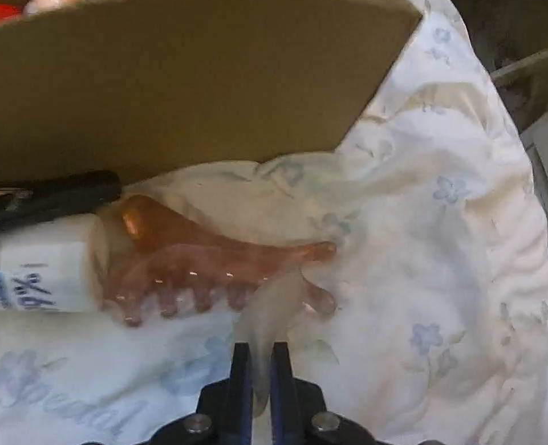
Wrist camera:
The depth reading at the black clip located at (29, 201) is 11 cm.
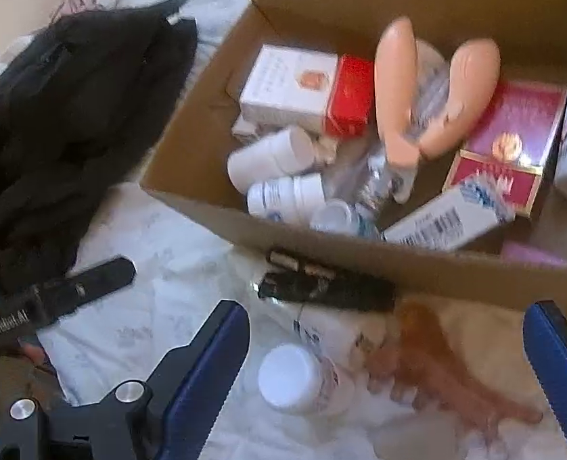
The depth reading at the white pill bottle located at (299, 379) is 21 cm.
